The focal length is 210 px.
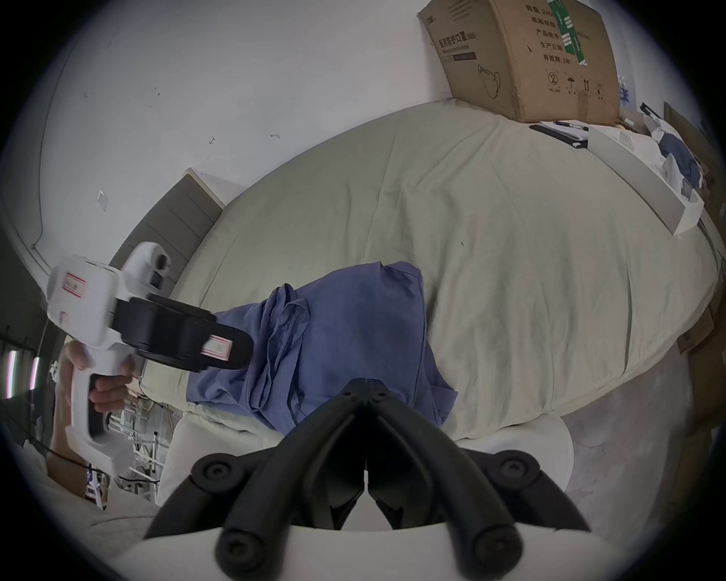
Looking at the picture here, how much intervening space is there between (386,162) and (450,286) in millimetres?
380

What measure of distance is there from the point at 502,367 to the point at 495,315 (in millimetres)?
50

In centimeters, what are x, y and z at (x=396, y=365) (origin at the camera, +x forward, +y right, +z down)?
(18.0, 2.9, 6.5)

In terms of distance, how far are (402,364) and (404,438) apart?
11.9cm

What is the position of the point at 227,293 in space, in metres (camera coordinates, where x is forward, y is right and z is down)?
(0.421, -0.302, 0.006)

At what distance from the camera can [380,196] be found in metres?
0.361

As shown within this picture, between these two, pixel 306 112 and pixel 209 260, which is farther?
pixel 306 112

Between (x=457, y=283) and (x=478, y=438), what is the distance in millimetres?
151

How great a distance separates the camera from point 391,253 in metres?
0.274

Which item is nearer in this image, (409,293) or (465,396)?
(465,396)

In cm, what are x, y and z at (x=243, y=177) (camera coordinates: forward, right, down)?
(106.9, -73.0, -69.2)

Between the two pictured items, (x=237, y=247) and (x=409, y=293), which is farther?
(x=237, y=247)

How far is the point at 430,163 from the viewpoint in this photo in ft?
1.205

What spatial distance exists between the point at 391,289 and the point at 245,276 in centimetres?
34.8

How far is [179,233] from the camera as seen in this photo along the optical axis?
2.759 ft

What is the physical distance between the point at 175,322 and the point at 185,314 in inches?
0.43

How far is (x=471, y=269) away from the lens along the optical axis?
21.4cm

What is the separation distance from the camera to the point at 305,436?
2.37 inches

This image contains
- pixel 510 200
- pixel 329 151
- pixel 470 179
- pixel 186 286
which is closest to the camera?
pixel 510 200

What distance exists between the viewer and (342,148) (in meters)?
0.680

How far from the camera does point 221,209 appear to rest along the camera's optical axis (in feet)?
3.791

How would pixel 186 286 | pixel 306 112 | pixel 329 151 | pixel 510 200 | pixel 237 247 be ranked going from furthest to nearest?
1. pixel 306 112
2. pixel 329 151
3. pixel 186 286
4. pixel 237 247
5. pixel 510 200

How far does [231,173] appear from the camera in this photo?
40.85 inches
